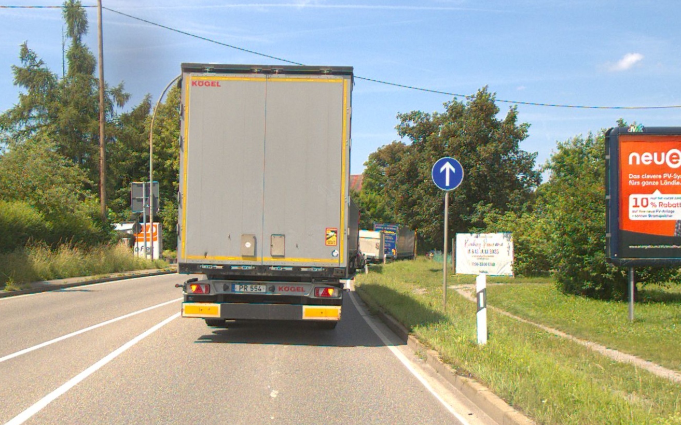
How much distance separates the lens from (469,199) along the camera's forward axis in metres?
41.9

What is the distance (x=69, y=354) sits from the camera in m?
10.8

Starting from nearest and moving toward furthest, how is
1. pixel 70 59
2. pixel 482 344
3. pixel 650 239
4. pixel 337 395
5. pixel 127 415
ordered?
1. pixel 127 415
2. pixel 337 395
3. pixel 482 344
4. pixel 650 239
5. pixel 70 59

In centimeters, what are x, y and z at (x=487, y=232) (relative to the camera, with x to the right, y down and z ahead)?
(644, 86, 3725)

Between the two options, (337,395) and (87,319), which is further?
(87,319)

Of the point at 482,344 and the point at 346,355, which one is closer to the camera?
the point at 482,344

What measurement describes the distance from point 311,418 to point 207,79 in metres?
6.53

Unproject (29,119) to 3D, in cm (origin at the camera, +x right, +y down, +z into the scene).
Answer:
(-1693, -481, 4483)

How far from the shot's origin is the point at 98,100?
1861 inches

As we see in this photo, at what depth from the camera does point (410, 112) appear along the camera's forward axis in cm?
5022

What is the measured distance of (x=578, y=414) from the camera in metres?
6.66

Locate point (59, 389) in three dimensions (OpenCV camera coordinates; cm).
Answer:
(-284, 171, 827)

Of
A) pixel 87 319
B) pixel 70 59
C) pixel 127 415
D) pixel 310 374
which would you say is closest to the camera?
pixel 127 415

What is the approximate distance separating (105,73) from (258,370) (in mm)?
31659

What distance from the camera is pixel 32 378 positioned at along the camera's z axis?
8908mm

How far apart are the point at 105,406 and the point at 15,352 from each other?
404cm

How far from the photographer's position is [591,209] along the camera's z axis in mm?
24227

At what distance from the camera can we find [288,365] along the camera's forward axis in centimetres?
1032

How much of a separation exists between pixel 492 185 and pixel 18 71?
26126 millimetres

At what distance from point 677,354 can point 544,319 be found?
5.85 m

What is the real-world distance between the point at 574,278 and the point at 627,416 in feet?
67.0

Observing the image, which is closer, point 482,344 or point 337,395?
point 337,395

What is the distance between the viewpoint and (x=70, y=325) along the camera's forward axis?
47.0 ft
